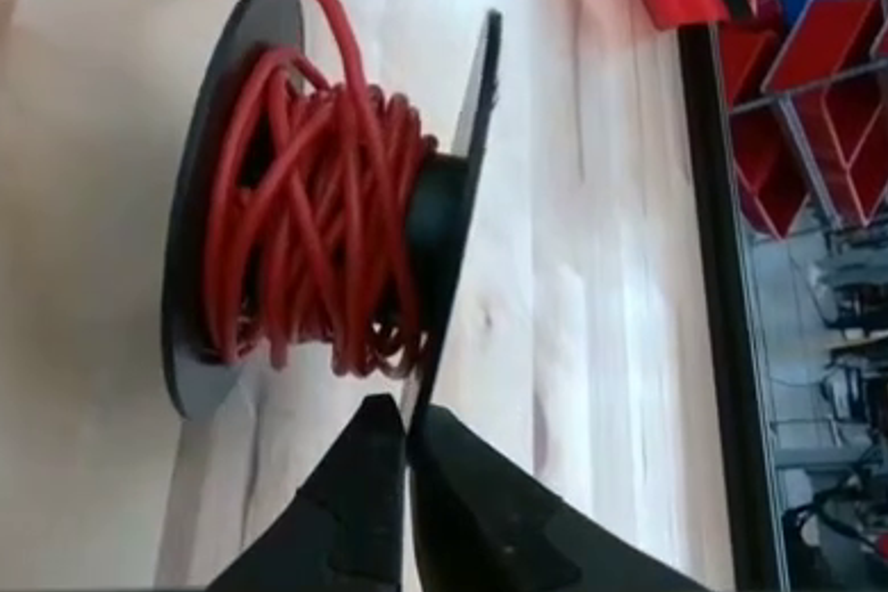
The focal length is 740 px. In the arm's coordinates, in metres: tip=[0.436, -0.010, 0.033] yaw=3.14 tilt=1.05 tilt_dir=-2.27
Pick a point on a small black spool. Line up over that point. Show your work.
Small black spool: at (265, 26)
Going straight down, the gripper lands at: (229, 461)
Offset right in the picture ≈ -0.035 m, ignoring height (the point only appears right of the landing spot because of the viewpoint)
Offset up in the picture ≈ 0.050 m
Picture right, in the arm's axes = (cos(yaw), sin(yaw)) = (cos(3.14), sin(3.14)) = (-1.000, 0.002)
Picture up, in the arm's axes = (-sin(yaw), cos(yaw)) = (-0.002, -1.000)
Move = offset right × picture right + offset up × picture up = -0.035 × (-1.000, 0.002) + 0.050 × (-0.002, -1.000) = (0.035, -0.050) m
Goal = tip + move = (0.436, -0.010) + (0.035, -0.050) = (0.471, -0.060) m
Distance to move = √(0.035² + (-0.050)²) = 0.061 m
Already lined up (within 0.02 m)? 0.061 ≥ 0.02, so no
